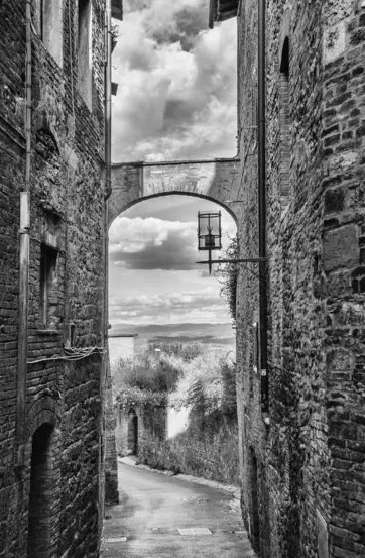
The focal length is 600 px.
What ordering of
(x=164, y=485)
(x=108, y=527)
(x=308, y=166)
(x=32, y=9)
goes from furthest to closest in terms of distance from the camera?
(x=164, y=485) > (x=108, y=527) > (x=32, y=9) > (x=308, y=166)

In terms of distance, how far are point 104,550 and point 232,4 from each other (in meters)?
12.7

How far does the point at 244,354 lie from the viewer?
1283 centimetres

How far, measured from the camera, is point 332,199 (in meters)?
4.35

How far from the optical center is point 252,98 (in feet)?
35.9

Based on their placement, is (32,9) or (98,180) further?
(98,180)

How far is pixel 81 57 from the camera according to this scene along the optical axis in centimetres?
908

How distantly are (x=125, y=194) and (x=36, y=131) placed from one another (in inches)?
369

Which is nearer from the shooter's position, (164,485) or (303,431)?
(303,431)

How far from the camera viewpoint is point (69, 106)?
25.8 ft

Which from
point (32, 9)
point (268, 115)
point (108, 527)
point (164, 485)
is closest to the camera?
point (32, 9)

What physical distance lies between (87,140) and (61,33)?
1647 mm

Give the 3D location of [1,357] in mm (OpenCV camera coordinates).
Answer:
(-1691, 735, 5627)

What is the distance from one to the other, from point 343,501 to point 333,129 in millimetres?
2607

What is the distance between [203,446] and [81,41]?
15.2 m

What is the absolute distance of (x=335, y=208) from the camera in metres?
4.32

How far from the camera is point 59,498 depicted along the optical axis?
285 inches

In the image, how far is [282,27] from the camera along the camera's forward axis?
688cm

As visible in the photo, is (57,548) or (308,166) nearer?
(308,166)

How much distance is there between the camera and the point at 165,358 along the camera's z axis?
98.1 feet

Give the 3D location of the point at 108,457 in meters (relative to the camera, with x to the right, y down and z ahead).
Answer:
(-1.87, 4.50, 15.25)

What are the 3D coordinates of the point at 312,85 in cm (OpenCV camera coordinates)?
(109, -163, 507)

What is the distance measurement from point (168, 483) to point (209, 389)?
3.75 meters
